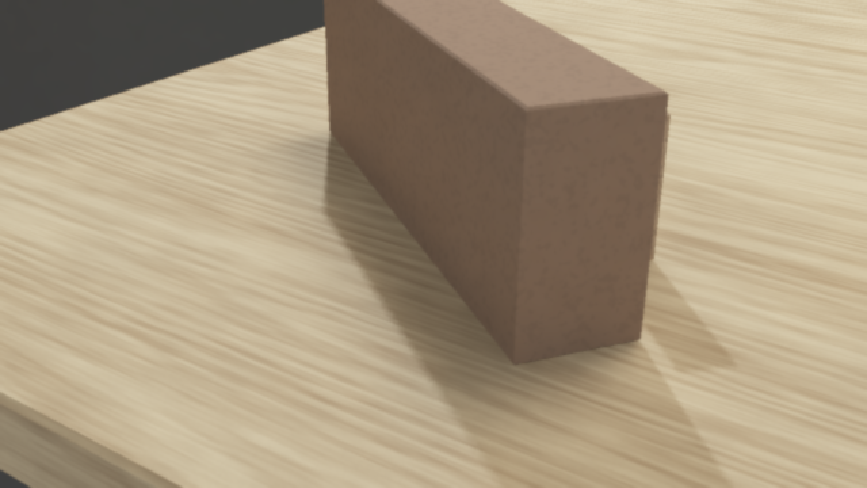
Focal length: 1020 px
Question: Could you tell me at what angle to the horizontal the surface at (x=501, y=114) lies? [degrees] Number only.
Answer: 90

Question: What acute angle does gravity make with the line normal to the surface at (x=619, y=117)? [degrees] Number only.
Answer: 90

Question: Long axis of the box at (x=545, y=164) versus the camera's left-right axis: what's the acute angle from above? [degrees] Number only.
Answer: 70

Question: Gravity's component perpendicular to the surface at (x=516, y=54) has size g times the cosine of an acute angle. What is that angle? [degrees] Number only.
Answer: 0

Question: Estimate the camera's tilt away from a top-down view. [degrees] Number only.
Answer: 64

